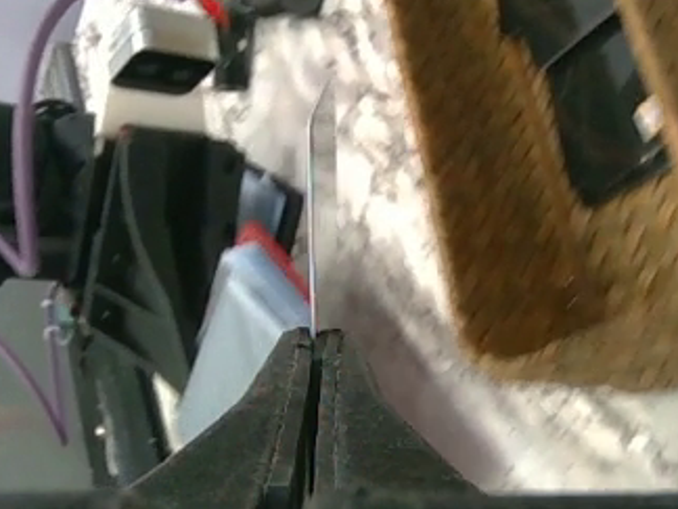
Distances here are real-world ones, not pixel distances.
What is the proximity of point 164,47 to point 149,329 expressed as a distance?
0.13m

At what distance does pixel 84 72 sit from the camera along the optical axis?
834 millimetres

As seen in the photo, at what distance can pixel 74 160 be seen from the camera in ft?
1.48

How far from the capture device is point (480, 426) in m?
0.31

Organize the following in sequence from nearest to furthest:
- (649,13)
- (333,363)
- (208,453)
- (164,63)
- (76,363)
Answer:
(208,453) < (333,363) < (649,13) < (164,63) < (76,363)

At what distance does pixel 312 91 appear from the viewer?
0.43 meters

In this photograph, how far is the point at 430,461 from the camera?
8.7 centimetres

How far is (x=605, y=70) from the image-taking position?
0.26 metres

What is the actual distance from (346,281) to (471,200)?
14.9cm

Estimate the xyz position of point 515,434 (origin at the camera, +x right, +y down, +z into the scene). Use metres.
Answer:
(0.063, 0.064, 0.293)

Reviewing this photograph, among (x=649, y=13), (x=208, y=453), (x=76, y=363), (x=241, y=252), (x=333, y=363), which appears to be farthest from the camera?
(x=76, y=363)

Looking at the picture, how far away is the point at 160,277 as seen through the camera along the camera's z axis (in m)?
0.38

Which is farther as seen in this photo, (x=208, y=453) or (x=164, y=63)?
(x=164, y=63)

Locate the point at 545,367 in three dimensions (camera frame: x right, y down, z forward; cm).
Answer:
(5.2, 2.9, 20.7)

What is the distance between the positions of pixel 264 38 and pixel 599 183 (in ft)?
0.92

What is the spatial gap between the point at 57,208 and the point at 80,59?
44.6cm

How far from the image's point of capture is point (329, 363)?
0.12m

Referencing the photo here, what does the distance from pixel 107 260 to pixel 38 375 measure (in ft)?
1.76

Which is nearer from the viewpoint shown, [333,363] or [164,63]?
[333,363]

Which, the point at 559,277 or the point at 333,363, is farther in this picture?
the point at 559,277

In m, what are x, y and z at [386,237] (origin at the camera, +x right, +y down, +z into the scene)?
(0.021, -0.008, 0.369)

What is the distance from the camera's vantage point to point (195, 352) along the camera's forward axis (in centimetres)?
37.3

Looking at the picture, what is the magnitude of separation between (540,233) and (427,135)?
5.2cm
